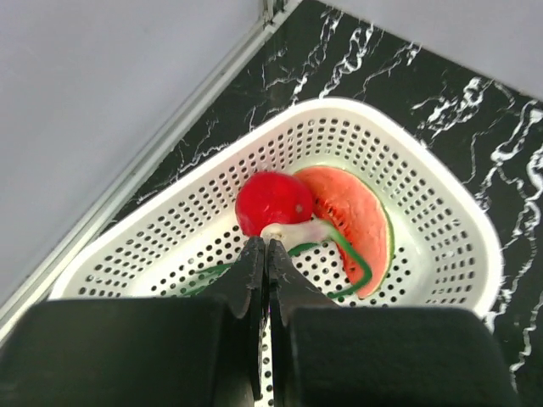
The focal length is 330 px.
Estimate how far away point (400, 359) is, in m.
0.03
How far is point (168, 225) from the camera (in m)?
0.32
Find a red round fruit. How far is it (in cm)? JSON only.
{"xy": [272, 197], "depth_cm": 29.7}
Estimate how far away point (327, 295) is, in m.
0.09
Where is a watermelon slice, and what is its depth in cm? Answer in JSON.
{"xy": [345, 203], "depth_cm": 33.6}
